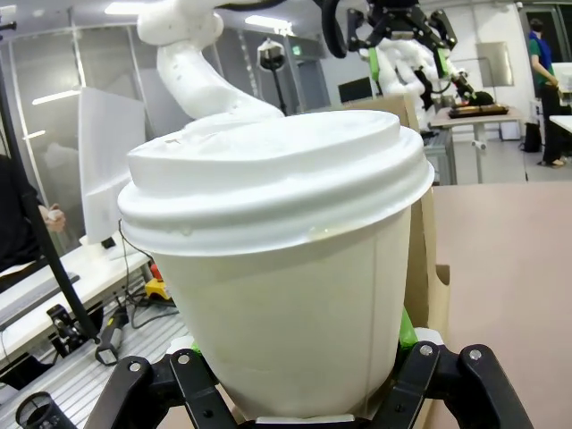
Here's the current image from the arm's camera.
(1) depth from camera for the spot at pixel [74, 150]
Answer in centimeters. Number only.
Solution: 237.3
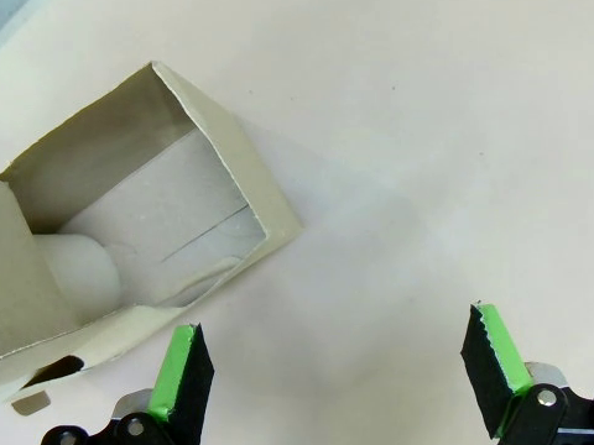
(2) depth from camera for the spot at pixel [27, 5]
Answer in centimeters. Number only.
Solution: 28.3
